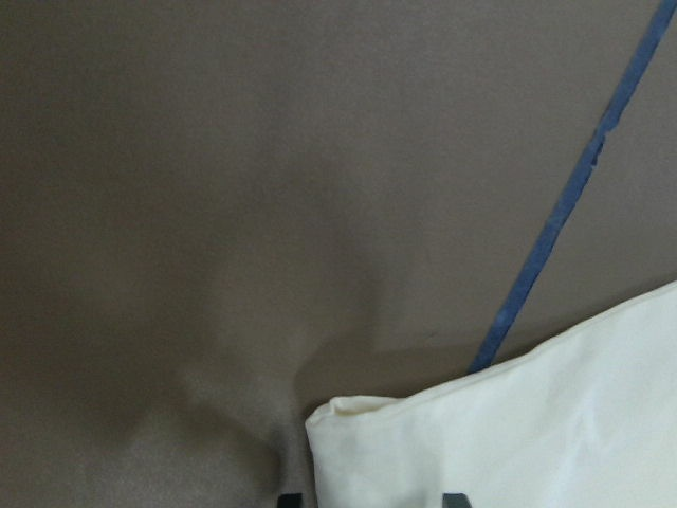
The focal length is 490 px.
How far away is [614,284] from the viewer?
21.3cm

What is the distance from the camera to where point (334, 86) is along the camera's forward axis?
0.14 m

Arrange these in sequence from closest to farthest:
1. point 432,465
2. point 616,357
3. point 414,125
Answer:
point 414,125 < point 432,465 < point 616,357

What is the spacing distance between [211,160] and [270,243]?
0.094ft

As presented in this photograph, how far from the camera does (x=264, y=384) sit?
0.15 meters

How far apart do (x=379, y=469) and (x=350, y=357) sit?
0.04 meters

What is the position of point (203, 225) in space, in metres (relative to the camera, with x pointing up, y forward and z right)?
(0.008, 0.133, -0.036)

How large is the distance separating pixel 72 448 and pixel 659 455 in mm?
277

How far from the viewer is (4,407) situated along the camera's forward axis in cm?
12.0

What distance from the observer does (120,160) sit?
0.396ft

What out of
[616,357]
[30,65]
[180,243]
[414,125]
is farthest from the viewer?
[616,357]

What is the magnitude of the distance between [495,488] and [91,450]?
15.1 cm

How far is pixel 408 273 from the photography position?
165 millimetres

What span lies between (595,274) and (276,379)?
14.1 cm

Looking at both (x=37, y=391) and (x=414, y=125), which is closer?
(x=37, y=391)

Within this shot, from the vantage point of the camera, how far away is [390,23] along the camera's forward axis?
144 millimetres

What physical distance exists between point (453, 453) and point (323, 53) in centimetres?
14.4

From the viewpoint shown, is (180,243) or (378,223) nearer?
(180,243)

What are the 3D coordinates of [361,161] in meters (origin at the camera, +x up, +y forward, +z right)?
(0.029, 0.149, 0.007)

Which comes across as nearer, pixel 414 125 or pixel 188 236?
pixel 188 236

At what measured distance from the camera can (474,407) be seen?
0.601ft

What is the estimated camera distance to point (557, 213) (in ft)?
0.63

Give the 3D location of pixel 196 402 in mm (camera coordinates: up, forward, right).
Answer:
(-42, 142, -41)
